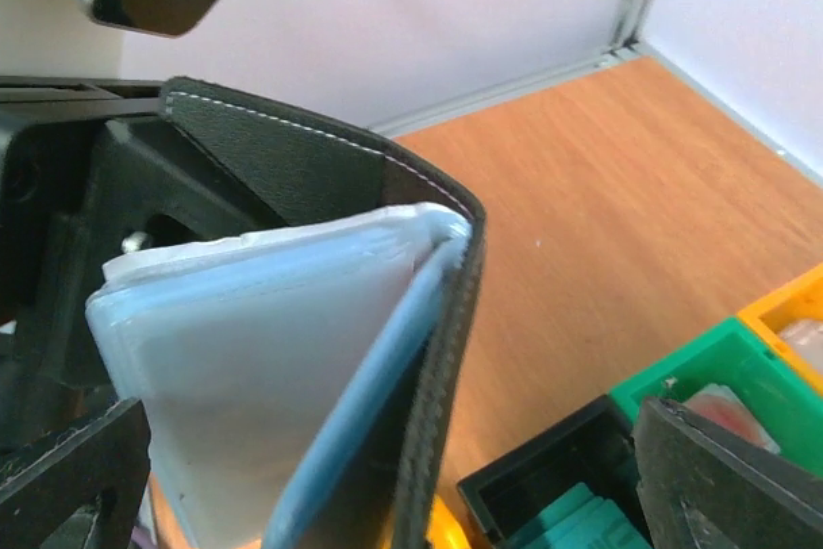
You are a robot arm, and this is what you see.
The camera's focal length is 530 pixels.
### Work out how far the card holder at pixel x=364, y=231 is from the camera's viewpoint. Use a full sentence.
From where the picture was taken, the card holder at pixel x=364, y=231 is about 9.6 cm away.

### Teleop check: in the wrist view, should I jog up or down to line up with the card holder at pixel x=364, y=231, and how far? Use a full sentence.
In the end effector frame, the vertical misalignment between the approach axis and the card holder at pixel x=364, y=231 is 3.2 cm up.

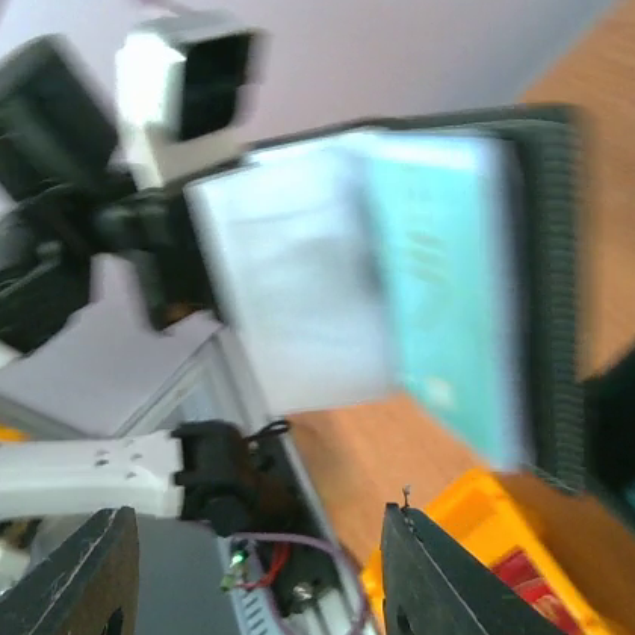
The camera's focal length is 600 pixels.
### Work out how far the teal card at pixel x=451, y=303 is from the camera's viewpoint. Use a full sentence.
From where the picture was taken, the teal card at pixel x=451, y=303 is about 17.3 cm away.

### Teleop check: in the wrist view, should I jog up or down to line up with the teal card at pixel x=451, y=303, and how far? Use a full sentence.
In the end effector frame, the vertical misalignment between the approach axis and the teal card at pixel x=451, y=303 is 0.3 cm up.

